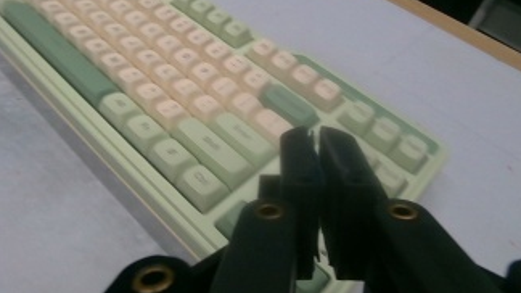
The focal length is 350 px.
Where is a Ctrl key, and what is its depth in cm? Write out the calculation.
Position in the image: (200, 185)
Edges: (185, 171), (216, 202)
Size in pixels = sqrt((216 - 185)^2 + (202 - 171)^2) = 44 px
Actual size ≈ 2.2 cm
Distance from the camera = focal length * actual size / size in pixels = 350 * 2.2 / 44 = 17.5 cm
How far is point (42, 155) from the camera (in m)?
0.199
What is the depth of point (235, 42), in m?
0.253
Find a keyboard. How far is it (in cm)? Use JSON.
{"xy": [180, 94], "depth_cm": 21.1}
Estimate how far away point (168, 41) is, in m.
0.240
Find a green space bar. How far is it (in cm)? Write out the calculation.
Position in the image: (65, 57)
Edges: (47, 60), (68, 40)
Size in pixels = sqrt((68 - 47)^2 + (60 - 40)^2) = 29 px
Actual size ≈ 1.9 cm
Distance from the camera = focal length * actual size / size in pixels = 350 * 1.9 / 29 = 22.9 cm
